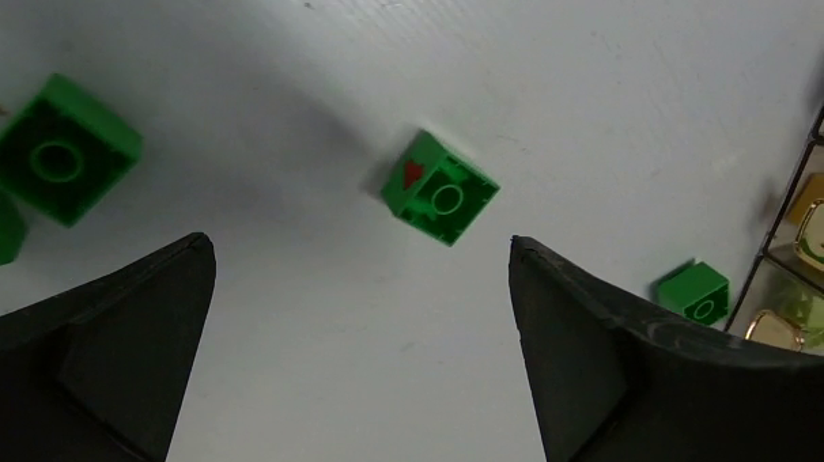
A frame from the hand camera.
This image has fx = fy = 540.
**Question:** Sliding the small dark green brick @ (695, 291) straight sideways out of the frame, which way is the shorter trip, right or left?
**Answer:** Right.

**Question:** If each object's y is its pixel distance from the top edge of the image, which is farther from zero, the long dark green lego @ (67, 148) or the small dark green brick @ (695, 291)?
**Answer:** The small dark green brick.

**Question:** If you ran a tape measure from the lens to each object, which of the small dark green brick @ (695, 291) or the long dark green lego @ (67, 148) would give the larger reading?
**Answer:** The small dark green brick.

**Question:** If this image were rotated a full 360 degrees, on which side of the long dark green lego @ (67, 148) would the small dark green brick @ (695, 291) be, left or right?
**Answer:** Right.

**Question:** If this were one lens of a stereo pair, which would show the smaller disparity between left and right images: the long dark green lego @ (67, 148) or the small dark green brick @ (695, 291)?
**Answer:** The small dark green brick.

